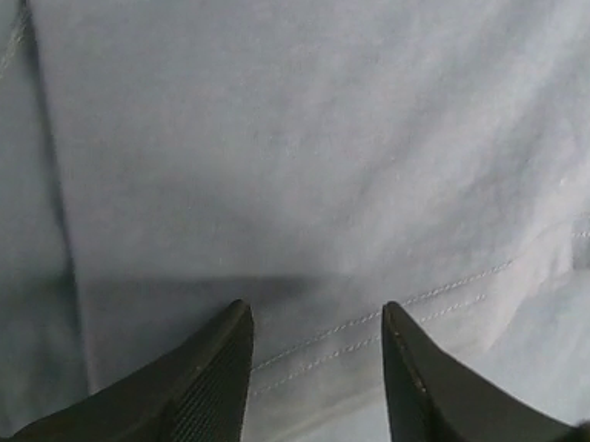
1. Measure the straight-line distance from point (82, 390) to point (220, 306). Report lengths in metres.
My estimate is 0.037 metres.
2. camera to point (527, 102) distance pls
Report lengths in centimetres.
Its depth is about 18.7 centimetres.
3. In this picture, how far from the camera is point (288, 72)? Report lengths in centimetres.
Depth: 14.5 centimetres.
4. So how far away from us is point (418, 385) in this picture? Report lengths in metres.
Approximately 0.089 metres.
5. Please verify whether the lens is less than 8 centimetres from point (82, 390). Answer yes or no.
No
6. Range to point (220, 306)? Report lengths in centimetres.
About 15.2 centimetres.
